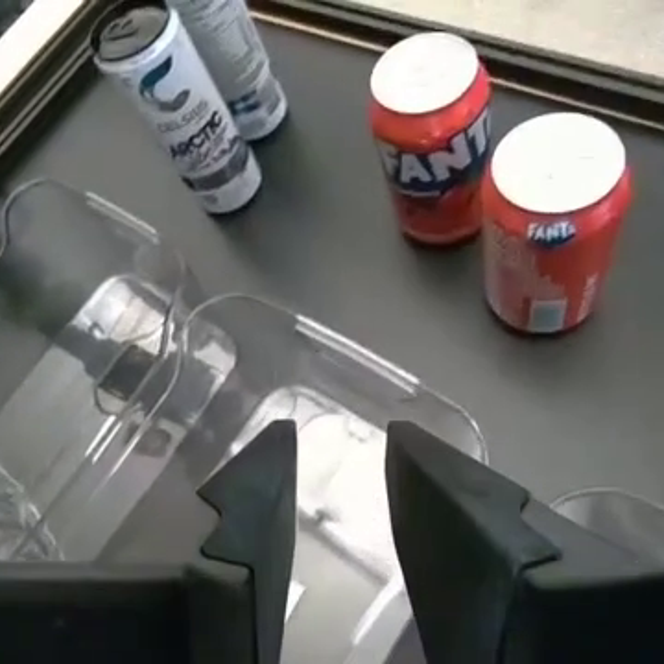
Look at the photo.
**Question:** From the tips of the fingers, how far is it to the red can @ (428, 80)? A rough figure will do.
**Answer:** 10 in

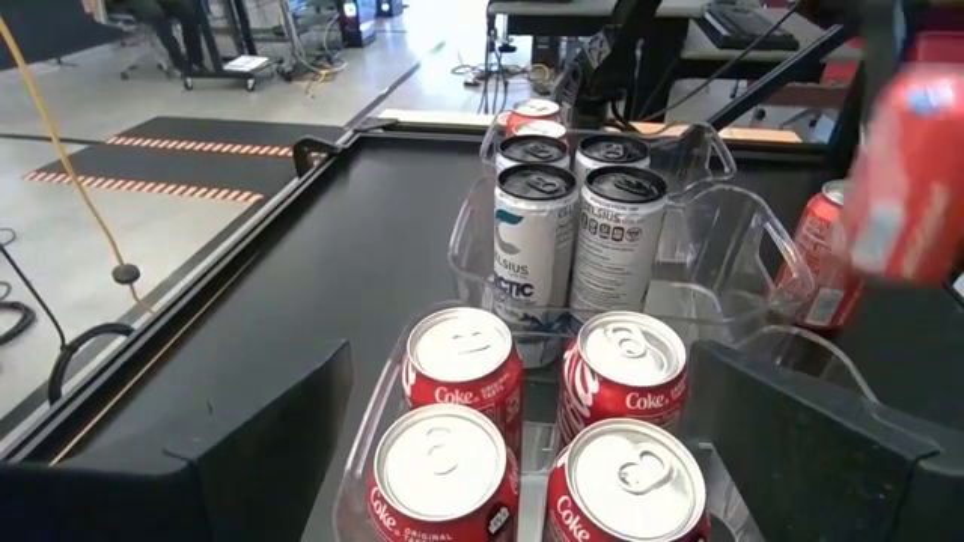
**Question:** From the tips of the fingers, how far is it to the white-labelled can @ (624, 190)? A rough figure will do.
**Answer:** 9 in

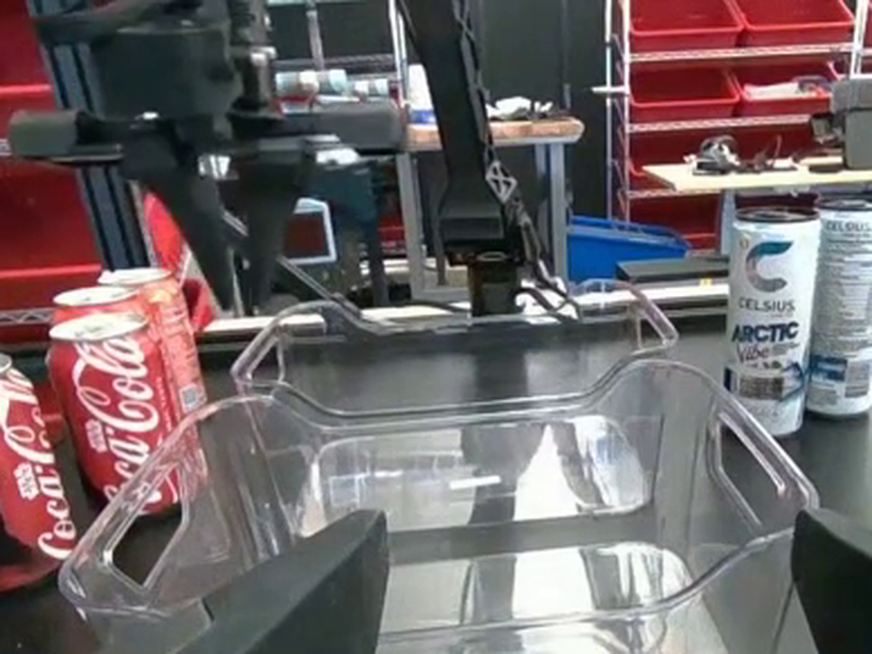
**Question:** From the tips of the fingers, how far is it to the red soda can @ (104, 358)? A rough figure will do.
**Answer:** 16 in

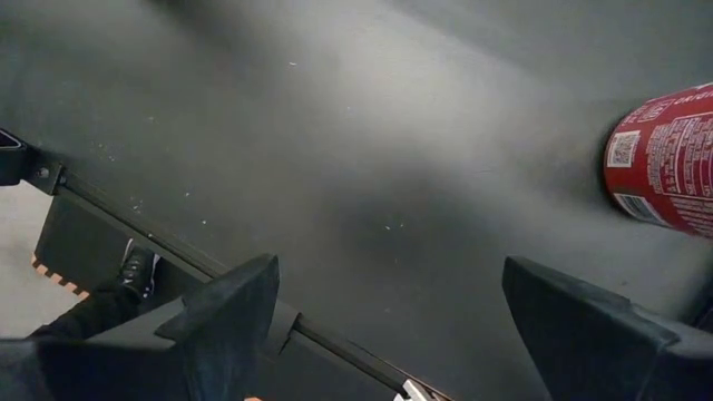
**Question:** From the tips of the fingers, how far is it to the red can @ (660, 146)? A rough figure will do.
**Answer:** 5 in

